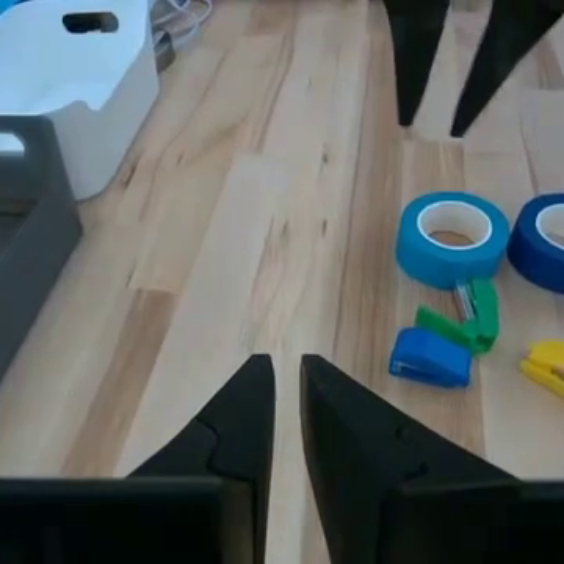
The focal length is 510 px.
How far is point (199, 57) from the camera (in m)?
0.53
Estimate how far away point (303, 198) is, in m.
0.37
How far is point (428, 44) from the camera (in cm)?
26.3
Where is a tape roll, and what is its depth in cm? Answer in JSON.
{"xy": [442, 263], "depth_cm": 28.8}
